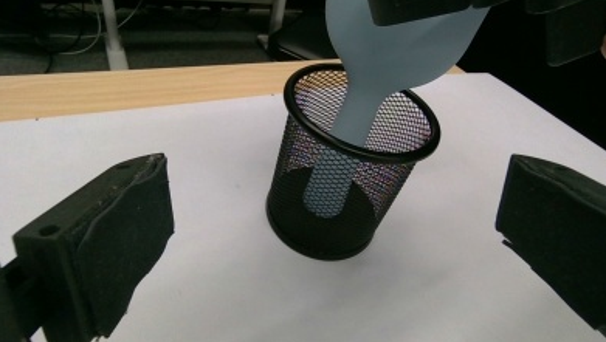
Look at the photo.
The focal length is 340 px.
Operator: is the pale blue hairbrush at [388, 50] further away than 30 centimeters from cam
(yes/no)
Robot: no
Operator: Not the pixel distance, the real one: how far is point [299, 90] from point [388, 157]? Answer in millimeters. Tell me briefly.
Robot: The vector from point [299, 90] to point [388, 157] has a length of 76 millimeters.
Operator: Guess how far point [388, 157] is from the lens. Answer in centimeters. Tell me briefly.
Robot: Along the camera's viewing axis, point [388, 157] is 15.8 centimeters out.
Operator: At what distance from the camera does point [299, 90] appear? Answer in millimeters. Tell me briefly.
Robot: In this image, the depth of point [299, 90] is roughly 204 millimeters.
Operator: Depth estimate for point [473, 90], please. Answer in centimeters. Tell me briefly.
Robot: The z-distance from the camera to point [473, 90] is 47.2 centimeters.
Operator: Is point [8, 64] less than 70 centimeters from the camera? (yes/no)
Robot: no
